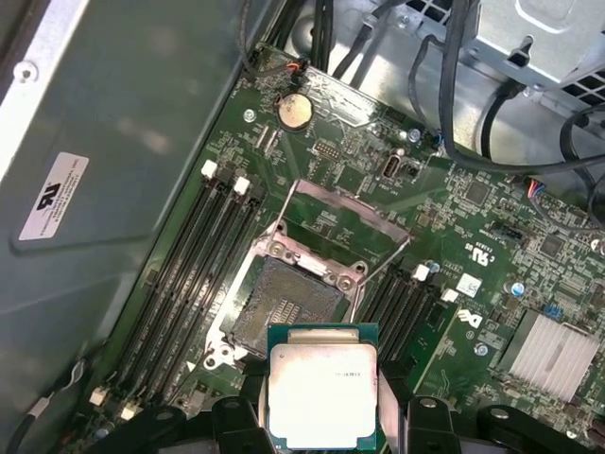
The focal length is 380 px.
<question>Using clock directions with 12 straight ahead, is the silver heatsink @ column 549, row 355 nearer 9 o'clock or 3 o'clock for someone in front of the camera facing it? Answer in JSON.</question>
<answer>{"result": "9 o'clock"}</answer>
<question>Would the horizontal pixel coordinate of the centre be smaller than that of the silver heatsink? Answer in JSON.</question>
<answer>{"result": "yes"}</answer>
